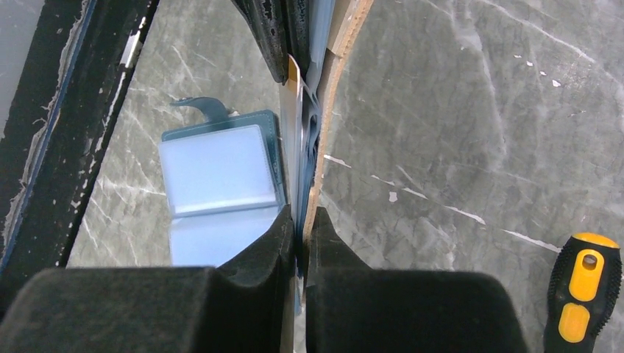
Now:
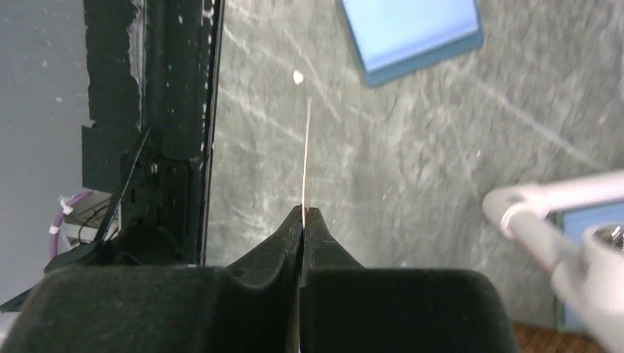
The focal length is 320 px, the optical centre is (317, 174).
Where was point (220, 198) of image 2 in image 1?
out of view
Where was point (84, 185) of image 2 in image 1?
out of view
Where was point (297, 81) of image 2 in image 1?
hidden
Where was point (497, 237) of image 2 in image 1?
out of view
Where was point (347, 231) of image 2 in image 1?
out of view
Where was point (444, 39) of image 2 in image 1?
hidden
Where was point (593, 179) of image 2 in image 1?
out of view
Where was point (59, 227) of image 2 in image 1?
out of view
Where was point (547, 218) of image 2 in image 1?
out of view
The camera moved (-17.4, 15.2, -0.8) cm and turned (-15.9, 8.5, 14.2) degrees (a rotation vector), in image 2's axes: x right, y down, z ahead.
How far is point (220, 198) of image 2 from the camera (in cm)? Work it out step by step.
Same point in image 1: out of view, so can't triangulate
Depth by eye ≈ 32.9 cm
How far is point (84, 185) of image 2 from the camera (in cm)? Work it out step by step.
Same point in image 1: out of view, so can't triangulate
Depth by eye ≈ 33.0 cm
